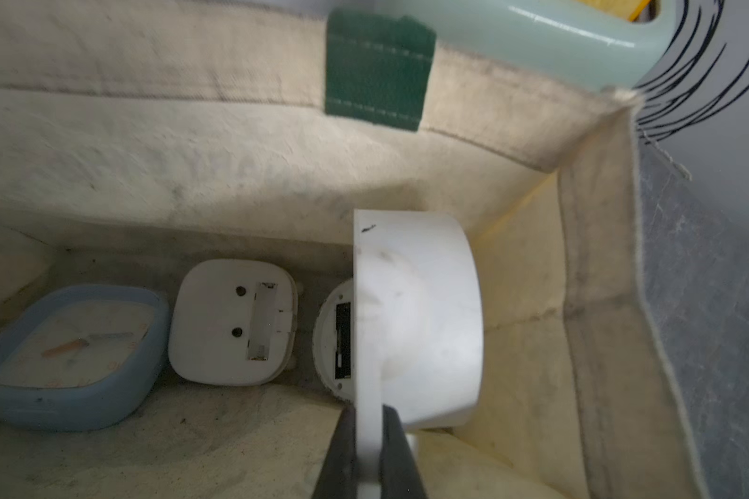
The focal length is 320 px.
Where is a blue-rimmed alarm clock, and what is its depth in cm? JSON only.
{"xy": [66, 373], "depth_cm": 20.3}
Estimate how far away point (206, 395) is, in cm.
23.6
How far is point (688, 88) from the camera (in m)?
0.394
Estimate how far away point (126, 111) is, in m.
0.108
